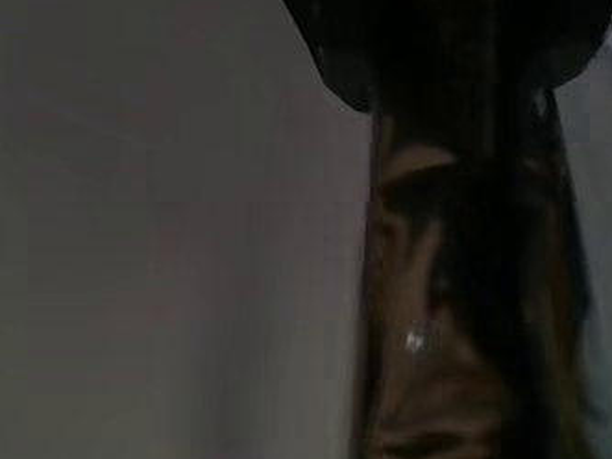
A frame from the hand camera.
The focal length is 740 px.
The actual distance between point <459, 34> and point <440, 58> is close to 0.003 m.
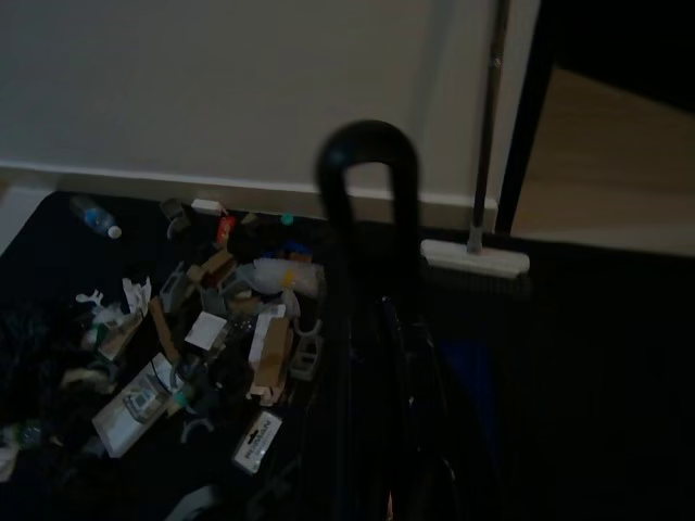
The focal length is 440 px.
The actual distance between point <451, 118> and point <496, 221> is close to 0.292 m.
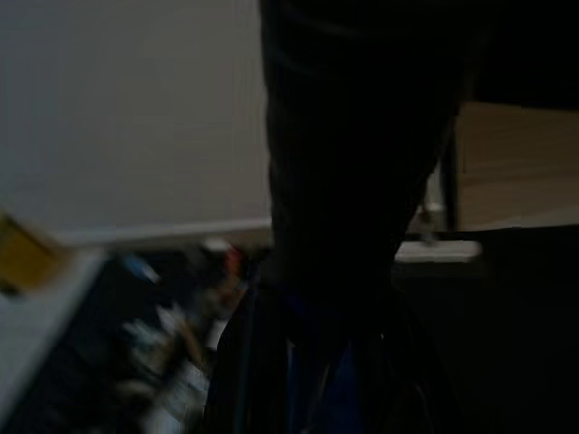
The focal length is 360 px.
The actual distance between point <233, 324> and point <251, 332> is close to 0.007 m.
